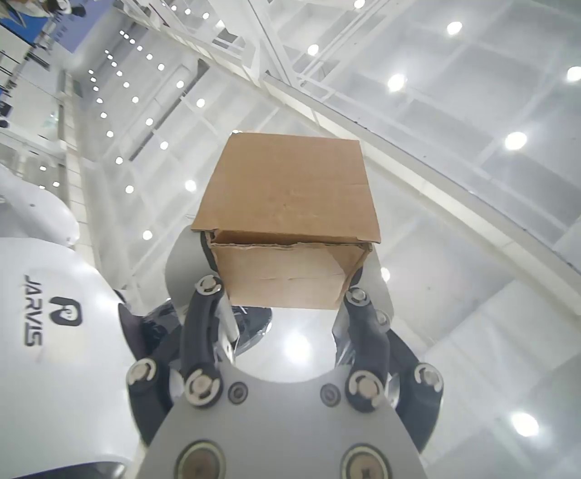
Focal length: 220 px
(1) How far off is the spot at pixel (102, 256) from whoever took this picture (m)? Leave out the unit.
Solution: 9.72
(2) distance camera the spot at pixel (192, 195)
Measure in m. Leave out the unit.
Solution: 8.89
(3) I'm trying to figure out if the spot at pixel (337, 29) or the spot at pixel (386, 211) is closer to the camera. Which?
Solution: spot at pixel (386, 211)
